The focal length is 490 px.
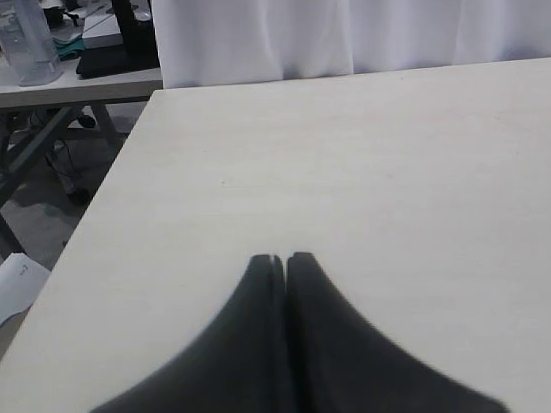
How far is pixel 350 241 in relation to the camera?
390mm

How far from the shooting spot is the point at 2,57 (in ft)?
2.722

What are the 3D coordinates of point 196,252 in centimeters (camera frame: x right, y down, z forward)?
(-6.3, 3.7, 39.7)

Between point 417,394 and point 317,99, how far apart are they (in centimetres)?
55.3

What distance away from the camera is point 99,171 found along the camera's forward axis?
178.3 centimetres

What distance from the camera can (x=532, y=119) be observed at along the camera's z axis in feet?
1.657

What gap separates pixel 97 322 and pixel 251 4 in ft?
1.338

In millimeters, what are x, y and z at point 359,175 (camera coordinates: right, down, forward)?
(79, -29, 458)

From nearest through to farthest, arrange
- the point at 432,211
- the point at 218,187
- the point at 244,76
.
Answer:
the point at 432,211 → the point at 218,187 → the point at 244,76

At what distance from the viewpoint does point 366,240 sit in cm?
39.0

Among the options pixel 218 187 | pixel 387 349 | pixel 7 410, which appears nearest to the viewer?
pixel 387 349

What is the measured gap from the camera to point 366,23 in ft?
1.962

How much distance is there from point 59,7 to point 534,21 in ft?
2.487

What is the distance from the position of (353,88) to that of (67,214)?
1.280 meters

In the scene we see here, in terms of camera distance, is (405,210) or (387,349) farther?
(405,210)

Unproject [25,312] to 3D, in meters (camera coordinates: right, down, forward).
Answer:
(-0.189, 0.080, 0.382)

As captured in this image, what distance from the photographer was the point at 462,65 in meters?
0.624

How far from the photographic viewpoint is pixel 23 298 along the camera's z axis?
15.37 inches

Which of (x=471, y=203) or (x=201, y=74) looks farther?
(x=201, y=74)

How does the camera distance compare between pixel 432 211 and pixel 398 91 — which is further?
pixel 398 91

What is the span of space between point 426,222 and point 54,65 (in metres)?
0.601

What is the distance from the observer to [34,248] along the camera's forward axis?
1.494 metres

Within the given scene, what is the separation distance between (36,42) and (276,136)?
1.314ft
